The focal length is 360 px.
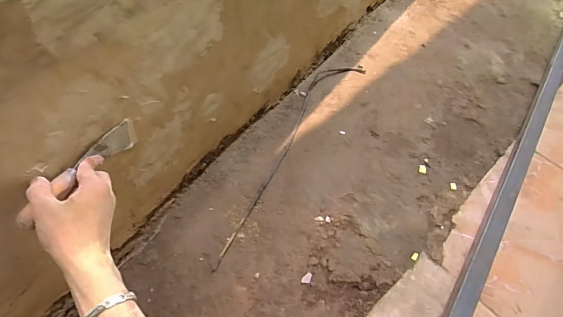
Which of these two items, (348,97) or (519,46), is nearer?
(348,97)

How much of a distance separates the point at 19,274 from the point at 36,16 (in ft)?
1.113

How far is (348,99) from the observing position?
0.935 meters

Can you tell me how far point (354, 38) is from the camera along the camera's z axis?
107.6 centimetres

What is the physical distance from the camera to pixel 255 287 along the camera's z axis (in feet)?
2.093

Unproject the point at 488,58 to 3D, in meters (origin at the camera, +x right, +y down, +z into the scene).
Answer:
(0.603, -0.290, 1.047)

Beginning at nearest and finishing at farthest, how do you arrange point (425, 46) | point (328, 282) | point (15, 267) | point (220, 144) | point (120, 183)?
point (15, 267)
point (120, 183)
point (328, 282)
point (220, 144)
point (425, 46)

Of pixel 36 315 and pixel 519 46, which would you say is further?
pixel 519 46

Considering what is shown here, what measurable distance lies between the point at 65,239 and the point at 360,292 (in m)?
0.488

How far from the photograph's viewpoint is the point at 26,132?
0.384 metres

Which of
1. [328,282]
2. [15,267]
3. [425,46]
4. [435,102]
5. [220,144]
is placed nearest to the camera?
[15,267]

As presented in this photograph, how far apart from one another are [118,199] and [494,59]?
3.481ft

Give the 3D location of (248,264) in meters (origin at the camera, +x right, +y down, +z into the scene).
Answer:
(-0.060, 0.194, 0.659)

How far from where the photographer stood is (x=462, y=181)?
2.602ft

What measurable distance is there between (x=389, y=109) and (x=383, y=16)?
408 mm

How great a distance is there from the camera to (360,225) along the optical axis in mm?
712

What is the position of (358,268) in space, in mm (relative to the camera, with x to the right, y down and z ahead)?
(143, 205, 667)

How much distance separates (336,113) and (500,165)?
0.394 meters

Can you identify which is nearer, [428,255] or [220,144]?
[428,255]

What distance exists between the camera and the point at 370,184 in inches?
30.56

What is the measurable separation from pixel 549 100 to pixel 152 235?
3.214 ft

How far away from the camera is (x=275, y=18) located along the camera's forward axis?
0.689 metres

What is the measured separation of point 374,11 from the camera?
1.162m
